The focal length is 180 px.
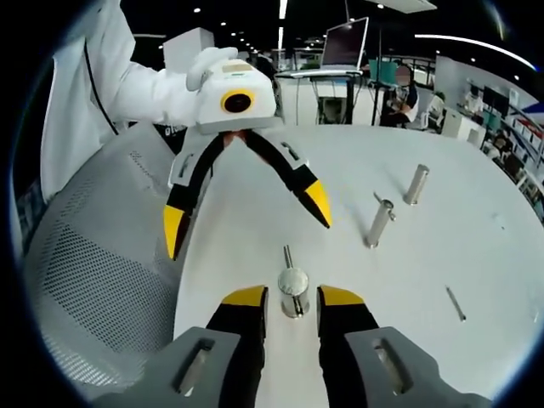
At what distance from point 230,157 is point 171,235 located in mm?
280

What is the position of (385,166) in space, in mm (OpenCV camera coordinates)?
(207, -85, 315)

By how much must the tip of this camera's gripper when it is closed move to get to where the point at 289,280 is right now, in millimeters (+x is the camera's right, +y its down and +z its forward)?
(0, -17, -21)

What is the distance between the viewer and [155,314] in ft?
0.50

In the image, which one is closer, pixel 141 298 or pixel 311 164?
pixel 141 298

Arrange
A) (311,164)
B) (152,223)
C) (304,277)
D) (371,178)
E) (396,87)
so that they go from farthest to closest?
(396,87)
(311,164)
(371,178)
(152,223)
(304,277)

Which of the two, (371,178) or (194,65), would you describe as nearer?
(194,65)

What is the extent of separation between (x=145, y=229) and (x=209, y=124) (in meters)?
0.16

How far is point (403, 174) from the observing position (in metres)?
0.29

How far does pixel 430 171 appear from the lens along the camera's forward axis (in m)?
0.30

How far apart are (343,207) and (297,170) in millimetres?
99

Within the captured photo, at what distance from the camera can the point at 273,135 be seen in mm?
180

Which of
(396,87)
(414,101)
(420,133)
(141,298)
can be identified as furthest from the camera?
(414,101)

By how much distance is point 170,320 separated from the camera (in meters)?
0.17

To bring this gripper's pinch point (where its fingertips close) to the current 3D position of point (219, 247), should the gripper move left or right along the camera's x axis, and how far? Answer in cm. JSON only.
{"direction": "left", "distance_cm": 8.0}

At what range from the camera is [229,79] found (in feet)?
0.35

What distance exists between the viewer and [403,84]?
4.139 feet

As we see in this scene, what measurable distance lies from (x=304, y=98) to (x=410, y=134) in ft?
5.20

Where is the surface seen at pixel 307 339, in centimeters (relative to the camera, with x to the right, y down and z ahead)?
(2.1, 11.3, 12.5)

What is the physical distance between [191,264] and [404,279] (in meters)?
0.24

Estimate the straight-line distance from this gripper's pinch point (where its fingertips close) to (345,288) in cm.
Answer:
6.9

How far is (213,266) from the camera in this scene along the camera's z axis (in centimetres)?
18.6

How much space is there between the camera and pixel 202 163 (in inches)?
6.36

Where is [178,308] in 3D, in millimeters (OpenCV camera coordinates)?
(-110, 106, 147)

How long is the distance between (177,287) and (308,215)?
0.21 meters

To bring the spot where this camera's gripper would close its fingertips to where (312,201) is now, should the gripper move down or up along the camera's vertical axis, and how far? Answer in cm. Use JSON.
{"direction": "up", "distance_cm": 6.8}

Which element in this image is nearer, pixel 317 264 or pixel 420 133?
pixel 317 264
